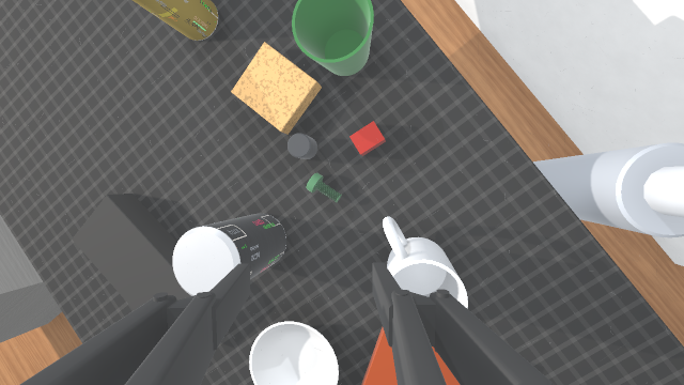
### Up or down, in the image from the gripper's camera, to point the fingers at the cup at <335, 32>?
1) up 2) down
1) up

### How far is the fingertip position from the bowl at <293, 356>?
1) 28.7 cm 2) 15.4 cm
1) 28.7 cm

### How big a vertical shift, in the tool frame, aims the gripper at the block at <368, 138>?
1) down 7.9 cm 2) up 7.9 cm
2) up 7.9 cm

### how far do I still have to push forward to be even with the cylinder at <301, 147>
1) 4.4 cm 2) 9.5 cm 3) 20.5 cm
3) 20.5 cm

